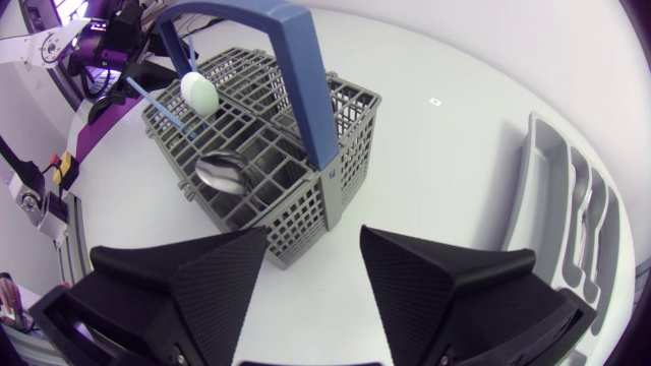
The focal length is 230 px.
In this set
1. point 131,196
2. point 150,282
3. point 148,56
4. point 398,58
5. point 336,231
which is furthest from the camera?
point 148,56

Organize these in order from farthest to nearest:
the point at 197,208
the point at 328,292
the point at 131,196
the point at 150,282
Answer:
the point at 131,196, the point at 197,208, the point at 328,292, the point at 150,282

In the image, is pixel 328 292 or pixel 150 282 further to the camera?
pixel 328 292

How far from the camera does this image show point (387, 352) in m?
0.160

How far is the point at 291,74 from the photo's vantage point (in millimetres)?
89

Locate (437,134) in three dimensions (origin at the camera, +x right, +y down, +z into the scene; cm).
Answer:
(17.2, -5.2, 29.3)

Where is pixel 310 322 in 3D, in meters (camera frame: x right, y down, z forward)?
(-0.005, 0.144, 0.186)

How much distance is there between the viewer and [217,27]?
0.683 metres

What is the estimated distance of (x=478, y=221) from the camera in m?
0.218

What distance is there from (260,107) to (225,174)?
3.01 inches

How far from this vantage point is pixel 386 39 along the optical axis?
470mm

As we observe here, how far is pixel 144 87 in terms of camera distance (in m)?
0.223

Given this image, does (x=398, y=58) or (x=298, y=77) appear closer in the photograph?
(x=298, y=77)

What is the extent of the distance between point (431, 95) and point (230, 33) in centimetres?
63.1

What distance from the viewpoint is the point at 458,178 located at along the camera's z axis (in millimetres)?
252

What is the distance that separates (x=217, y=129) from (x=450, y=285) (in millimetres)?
178

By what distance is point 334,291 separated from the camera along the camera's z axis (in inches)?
7.93

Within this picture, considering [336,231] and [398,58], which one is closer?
[336,231]

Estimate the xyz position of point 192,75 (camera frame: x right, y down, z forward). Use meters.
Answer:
(-0.105, -0.081, 0.164)

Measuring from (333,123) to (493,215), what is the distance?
24.1 cm

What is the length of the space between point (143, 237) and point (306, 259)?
9.26 inches

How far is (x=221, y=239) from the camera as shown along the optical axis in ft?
0.260

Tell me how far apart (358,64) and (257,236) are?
0.400 metres
